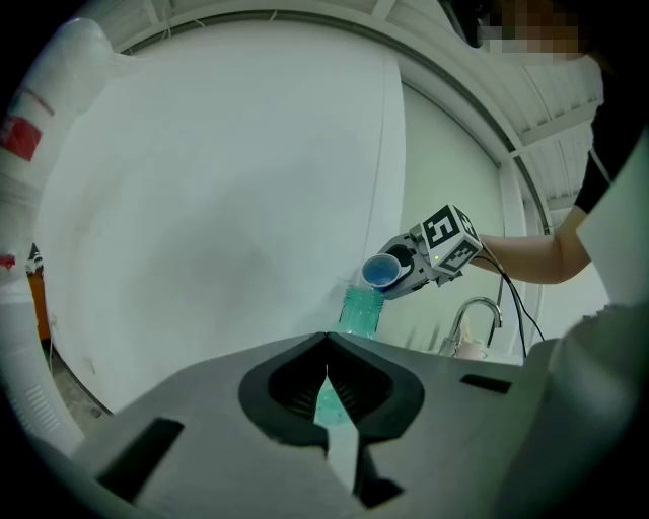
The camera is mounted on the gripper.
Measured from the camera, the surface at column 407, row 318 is 22.5 inches away.
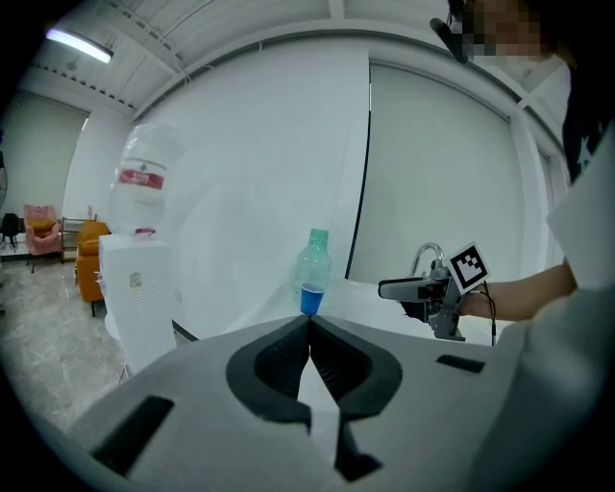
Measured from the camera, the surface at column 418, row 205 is 27.1 inches away.
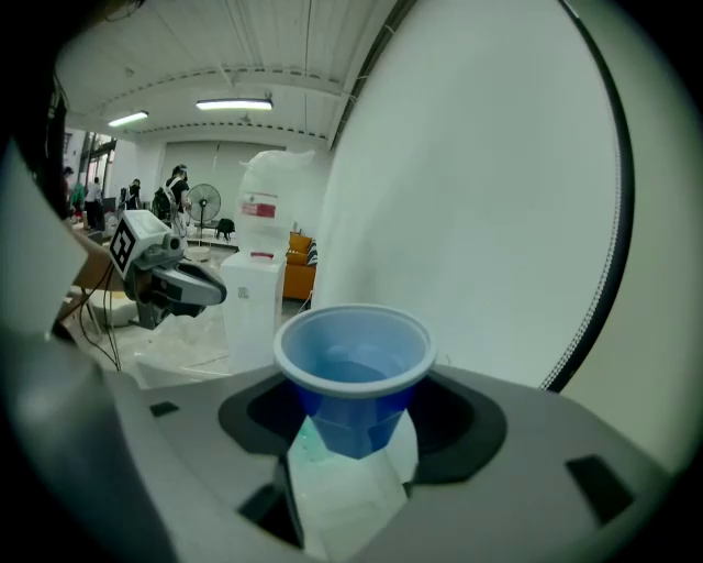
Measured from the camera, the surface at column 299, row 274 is 76.2 inches away.
